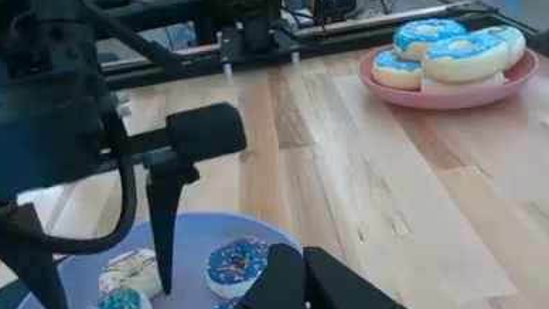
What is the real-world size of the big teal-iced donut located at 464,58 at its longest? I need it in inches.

about 3.3 in

